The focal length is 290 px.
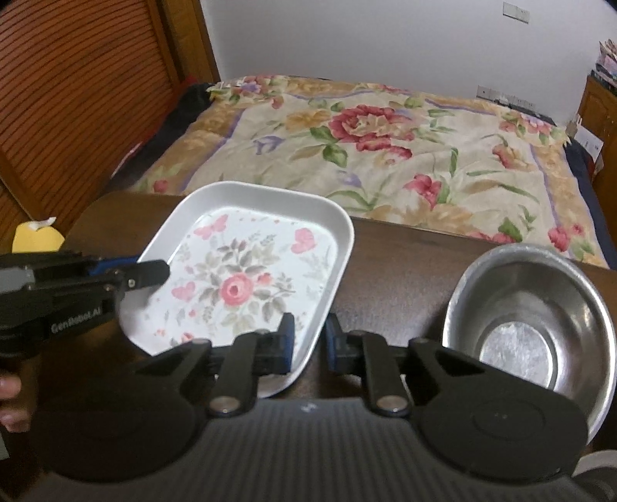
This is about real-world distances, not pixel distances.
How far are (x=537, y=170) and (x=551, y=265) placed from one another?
2.551 ft

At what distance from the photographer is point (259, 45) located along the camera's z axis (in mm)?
1550

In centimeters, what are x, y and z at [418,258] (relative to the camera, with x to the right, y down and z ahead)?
(7.7, 0.4, 19.4)

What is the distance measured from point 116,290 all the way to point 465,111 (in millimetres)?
1093

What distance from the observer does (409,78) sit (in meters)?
1.480

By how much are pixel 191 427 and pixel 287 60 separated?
6.764 ft

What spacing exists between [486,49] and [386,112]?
1121mm

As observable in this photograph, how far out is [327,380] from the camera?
149 millimetres

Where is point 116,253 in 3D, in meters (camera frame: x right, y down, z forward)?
(-0.190, 0.000, 0.233)

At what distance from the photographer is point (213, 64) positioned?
1.663 m

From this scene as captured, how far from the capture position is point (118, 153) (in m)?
0.735

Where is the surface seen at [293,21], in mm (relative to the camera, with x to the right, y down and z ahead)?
(-105, -1464, 1355)

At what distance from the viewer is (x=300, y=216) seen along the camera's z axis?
19.3 cm

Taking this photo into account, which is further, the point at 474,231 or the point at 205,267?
the point at 474,231

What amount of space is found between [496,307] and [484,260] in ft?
0.114

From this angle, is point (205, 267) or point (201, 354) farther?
point (205, 267)

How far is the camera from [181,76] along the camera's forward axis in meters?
0.868

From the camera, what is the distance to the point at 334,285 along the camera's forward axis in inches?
6.57

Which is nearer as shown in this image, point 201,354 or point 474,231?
point 201,354

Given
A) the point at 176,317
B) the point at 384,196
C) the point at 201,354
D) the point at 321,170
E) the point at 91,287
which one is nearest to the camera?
the point at 201,354

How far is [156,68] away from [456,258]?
1.107m

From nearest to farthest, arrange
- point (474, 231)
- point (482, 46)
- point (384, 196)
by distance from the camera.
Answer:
1. point (474, 231)
2. point (384, 196)
3. point (482, 46)

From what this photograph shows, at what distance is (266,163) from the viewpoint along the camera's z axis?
72.0 centimetres
